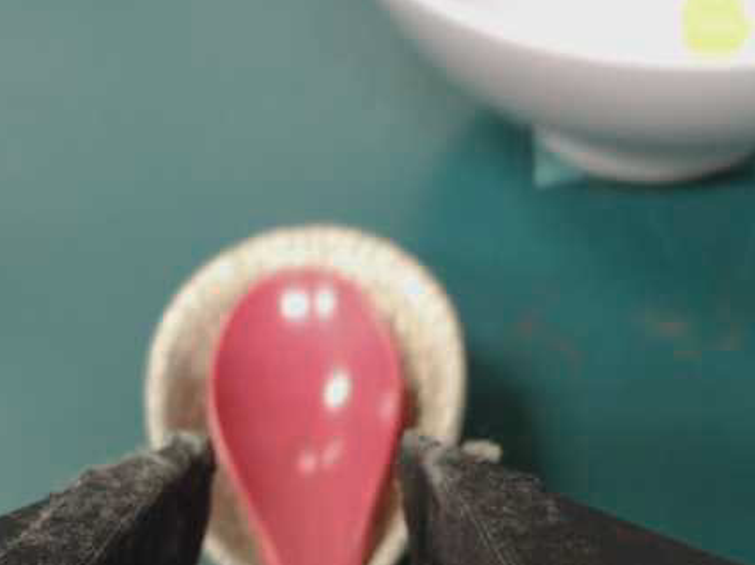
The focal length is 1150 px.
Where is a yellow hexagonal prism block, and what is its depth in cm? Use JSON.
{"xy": [713, 15], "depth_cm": 28.6}
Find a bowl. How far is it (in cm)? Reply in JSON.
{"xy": [653, 89], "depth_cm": 21.5}
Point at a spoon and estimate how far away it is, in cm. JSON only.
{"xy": [302, 461], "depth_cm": 22.4}
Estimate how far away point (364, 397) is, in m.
0.23
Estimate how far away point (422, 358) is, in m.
0.23
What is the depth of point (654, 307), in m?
0.27
